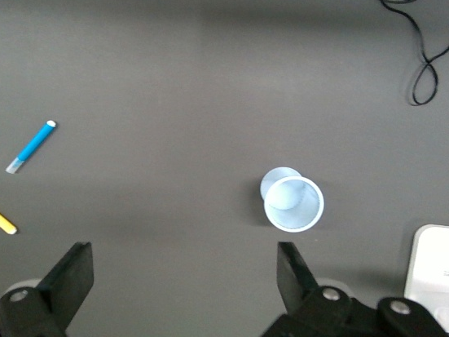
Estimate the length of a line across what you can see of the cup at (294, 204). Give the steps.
Actual size ≈ 12.0 cm
Edge pixels: (265, 175), (314, 223)
Size in the image = sqrt((314 - 265)^2 + (223 - 175)^2) = 69 px
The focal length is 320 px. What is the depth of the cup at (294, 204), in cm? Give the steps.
Distance from the camera = focal length * actual size / size in the image = 320 * 12.0 / 69 = 55.7 cm
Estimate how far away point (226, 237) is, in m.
0.602
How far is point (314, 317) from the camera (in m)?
0.093
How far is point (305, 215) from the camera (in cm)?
51.6
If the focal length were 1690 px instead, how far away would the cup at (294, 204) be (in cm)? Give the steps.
Distance from the camera = focal length * actual size / size in the image = 1690 * 12.0 / 69 = 293.9 cm
